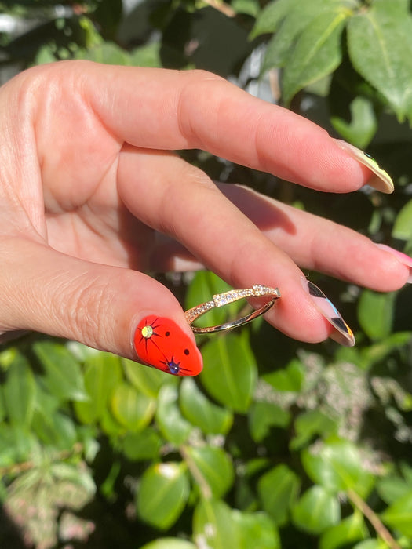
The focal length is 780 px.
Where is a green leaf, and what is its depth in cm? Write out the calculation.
Pixel: (314, 53)
Opposite edges: (283, 100), (342, 10)
Apparent size = √((342 − 283)² + (100 − 10)²) = 108 px
Real size ≈ 3.9 cm
Depth = focal length × real size ÷ apparent size = 780 × 3.9 ÷ 108 = 28.2 cm
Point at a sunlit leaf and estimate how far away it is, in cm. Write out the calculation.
Pixel: (229, 371)
Opposite edges: (223, 336), (237, 411)
Apparent size = √((237 − 223)² + (411 − 336)²) = 76 px
Real size ≈ 3.4 cm
Depth = focal length × real size ÷ apparent size = 780 × 3.4 ÷ 76 = 34.9 cm
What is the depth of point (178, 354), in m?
0.237
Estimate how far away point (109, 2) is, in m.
0.353
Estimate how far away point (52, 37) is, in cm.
36.6
